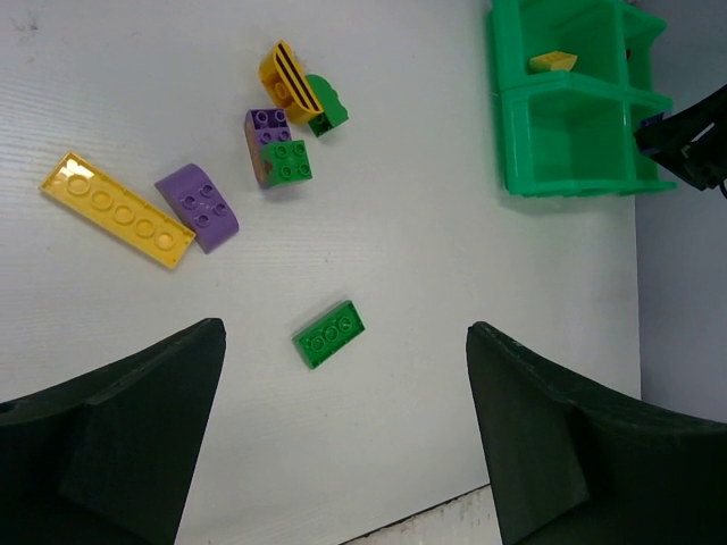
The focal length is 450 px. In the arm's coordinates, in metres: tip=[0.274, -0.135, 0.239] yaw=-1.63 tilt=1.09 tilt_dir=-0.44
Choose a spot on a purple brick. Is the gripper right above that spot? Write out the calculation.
Purple brick: pixel (187, 190)
Going straight down, the gripper lands at: (180, 320)
Gap right in the image ≈ -0.003 m
Gap up in the image ≈ 0.093 m
Image right, in the arm's axes = (cos(yaw), sin(yaw)) = (cos(-1.63), sin(-1.63)) = (-0.059, -0.998)
Image up, in the arm's axes = (-sin(yaw), cos(yaw)) = (0.998, -0.059)
Move = gap right × image right + gap up × image up = -0.003 × (-0.059, -0.998) + 0.093 × (0.998, -0.059) = (0.093, -0.002) m
Goal = tip + move = (0.274, -0.135) + (0.093, -0.002) = (0.367, -0.137) m
Length of the move = √(0.093² + (-0.002)²) = 0.093 m
Lined up (within 0.02 m)? 0.093 ≥ 0.02, so no
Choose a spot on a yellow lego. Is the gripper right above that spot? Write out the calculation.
Yellow lego: pixel (76, 184)
Going straight down, the gripper lands at: (180, 320)
Gap right in the image ≈ -0.070 m
Gap up in the image ≈ 0.089 m
Image right, in the arm's axes = (cos(yaw), sin(yaw)) = (cos(-1.63), sin(-1.63)) = (-0.059, -0.998)
Image up, in the arm's axes = (-sin(yaw), cos(yaw)) = (0.998, -0.059)
Move = gap right × image right + gap up × image up = -0.070 × (-0.059, -0.998) + 0.089 × (0.998, -0.059) = (0.093, 0.065) m
Goal = tip + move = (0.274, -0.135) + (0.093, 0.065) = (0.367, -0.070) m
Length of the move = √(0.093² + 0.065²) = 0.113 m
Lined up (within 0.02 m)? 0.113 ≥ 0.02, so no
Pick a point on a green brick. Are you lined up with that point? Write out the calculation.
Green brick: pixel (322, 340)
Going straight down, the gripper lands at: (180, 320)
Gap right in the image ≈ 0.114 m
Gap up in the image ≈ -0.017 m
Image right, in the arm's axes = (cos(yaw), sin(yaw)) = (cos(-1.63), sin(-1.63)) = (-0.059, -0.998)
Image up, in the arm's axes = (-sin(yaw), cos(yaw)) = (0.998, -0.059)
Move = gap right × image right + gap up × image up = 0.114 × (-0.059, -0.998) + (-0.017) × (0.998, -0.059) = (-0.024, -0.113) m
Goal = tip + move = (0.274, -0.135) + (-0.024, -0.113) = (0.250, -0.248) m
Length of the move = √((-0.024)² + (-0.113)²) = 0.116 m
Lined up (within 0.02 m)? 0.116 ≥ 0.02, so no
